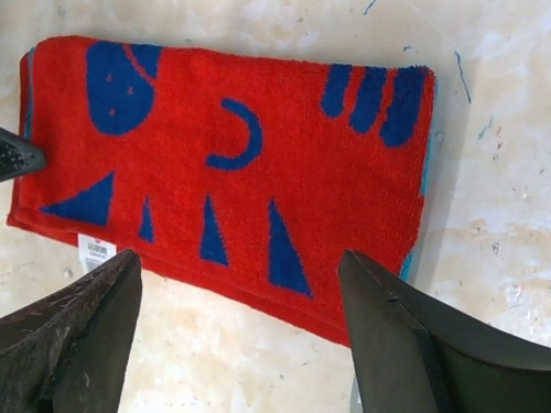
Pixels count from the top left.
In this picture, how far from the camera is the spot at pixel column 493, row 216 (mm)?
~220 mm.
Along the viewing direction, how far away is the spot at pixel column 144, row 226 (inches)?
~10.9 in.
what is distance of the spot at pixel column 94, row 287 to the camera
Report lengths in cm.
~10.7 cm.
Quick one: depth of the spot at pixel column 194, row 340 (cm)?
~29.0 cm.
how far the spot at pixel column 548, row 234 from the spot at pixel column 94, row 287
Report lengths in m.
~0.192 m.
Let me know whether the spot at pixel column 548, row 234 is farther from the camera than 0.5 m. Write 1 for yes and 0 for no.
0
